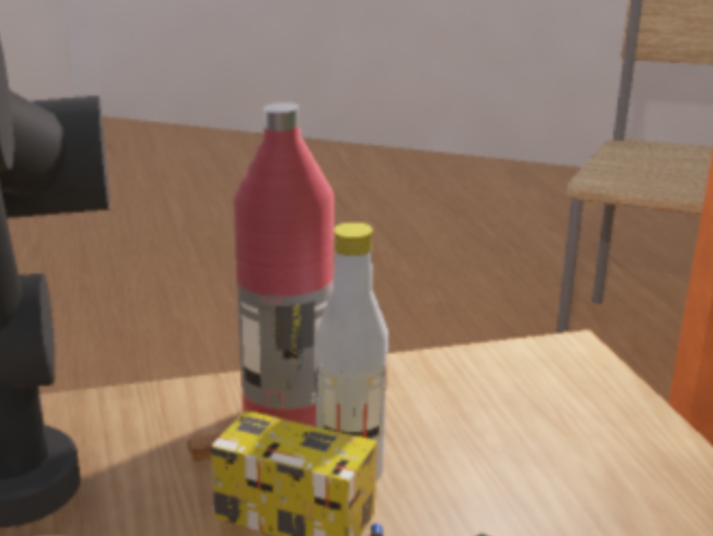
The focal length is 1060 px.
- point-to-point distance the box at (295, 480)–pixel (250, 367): 168 millimeters
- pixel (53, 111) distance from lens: 856 millimeters
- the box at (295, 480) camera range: 841 millimeters
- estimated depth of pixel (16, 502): 857 millimeters
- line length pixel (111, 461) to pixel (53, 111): 330 millimeters
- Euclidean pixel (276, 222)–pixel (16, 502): 326 millimeters
